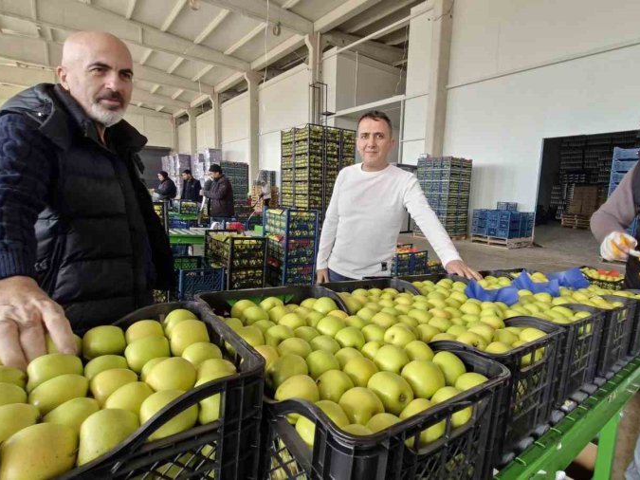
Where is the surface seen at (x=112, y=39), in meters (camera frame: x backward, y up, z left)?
(-1.51, 0.79, 0.81)

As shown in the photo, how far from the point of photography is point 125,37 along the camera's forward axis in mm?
12847

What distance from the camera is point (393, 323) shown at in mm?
1204

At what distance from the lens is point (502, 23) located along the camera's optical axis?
28.3 feet

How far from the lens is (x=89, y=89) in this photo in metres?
1.45

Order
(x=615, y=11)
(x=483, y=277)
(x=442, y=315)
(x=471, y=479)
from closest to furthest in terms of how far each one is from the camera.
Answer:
(x=471, y=479), (x=442, y=315), (x=483, y=277), (x=615, y=11)

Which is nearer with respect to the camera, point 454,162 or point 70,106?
point 70,106

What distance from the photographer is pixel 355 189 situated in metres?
2.37

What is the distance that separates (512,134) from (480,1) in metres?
3.49

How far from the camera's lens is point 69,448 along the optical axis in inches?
22.6

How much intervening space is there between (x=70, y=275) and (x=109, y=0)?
1443cm

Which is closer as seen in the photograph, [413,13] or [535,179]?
[535,179]

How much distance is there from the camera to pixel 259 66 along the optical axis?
53.9ft

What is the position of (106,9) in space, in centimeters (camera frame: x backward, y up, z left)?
(-1275, 764, 699)

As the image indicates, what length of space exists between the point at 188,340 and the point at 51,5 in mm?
15076

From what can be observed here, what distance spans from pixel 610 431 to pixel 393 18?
45.0 ft

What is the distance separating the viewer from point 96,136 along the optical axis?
55.2 inches

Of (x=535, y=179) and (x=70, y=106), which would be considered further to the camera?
(x=535, y=179)

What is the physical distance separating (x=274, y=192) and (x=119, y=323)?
529 inches

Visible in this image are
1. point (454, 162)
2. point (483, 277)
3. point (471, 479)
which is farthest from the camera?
point (454, 162)

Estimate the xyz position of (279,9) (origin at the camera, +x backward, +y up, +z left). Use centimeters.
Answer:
(-1169, 724, 123)

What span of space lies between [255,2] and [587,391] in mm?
12720

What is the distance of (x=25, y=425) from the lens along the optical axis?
2.02ft
